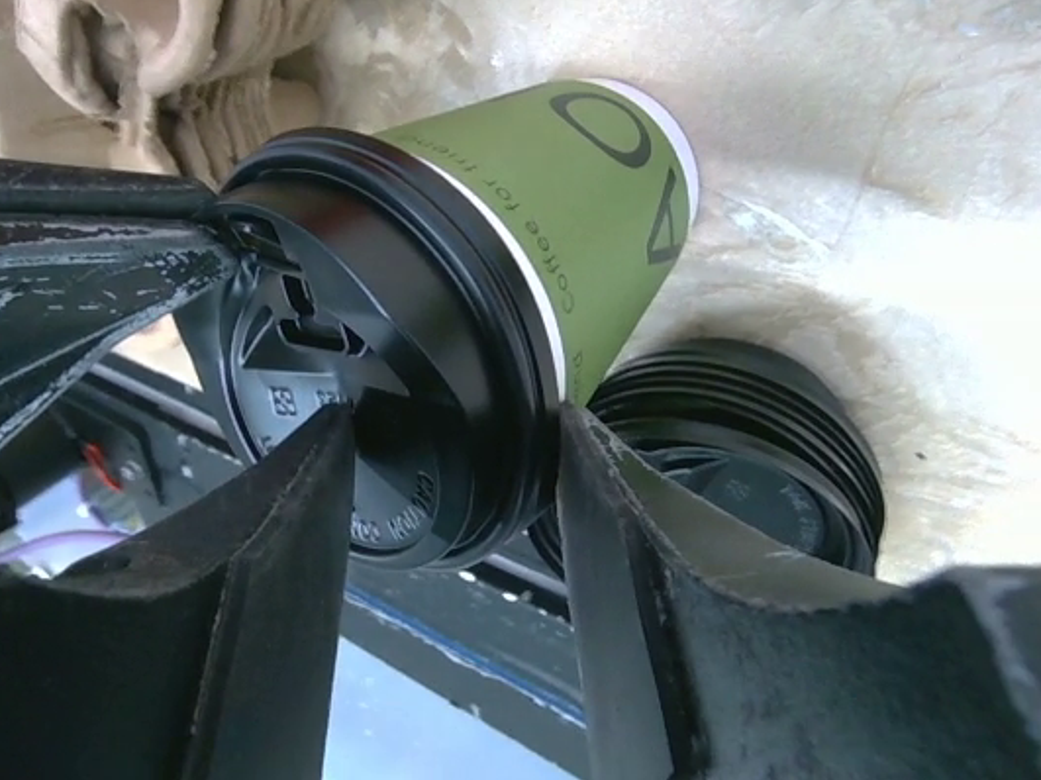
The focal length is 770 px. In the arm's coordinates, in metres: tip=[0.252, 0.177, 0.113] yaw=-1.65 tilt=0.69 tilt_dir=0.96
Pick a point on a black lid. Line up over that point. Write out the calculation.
Black lid: pixel (373, 361)
Going straight down, the gripper lands at: (457, 418)
Gap right in the image ≈ -0.007 m
Gap up in the image ≈ 0.017 m
Image right, in the arm's axes = (cos(yaw), sin(yaw)) = (cos(-1.65), sin(-1.65)) = (-0.079, -0.997)
Image up, in the arm's axes = (-sin(yaw), cos(yaw)) = (0.997, -0.079)
Move = gap right * image right + gap up * image up = -0.007 * (-0.079, -0.997) + 0.017 * (0.997, -0.079) = (0.018, 0.006) m
New position = tip + move = (0.252, 0.177) + (0.018, 0.006) = (0.270, 0.183) m
Distance to move = sqrt(0.018^2 + 0.006^2) = 0.019 m
Lined up to begin with (within 0.02 m)? 0.019 < 0.02, so yes
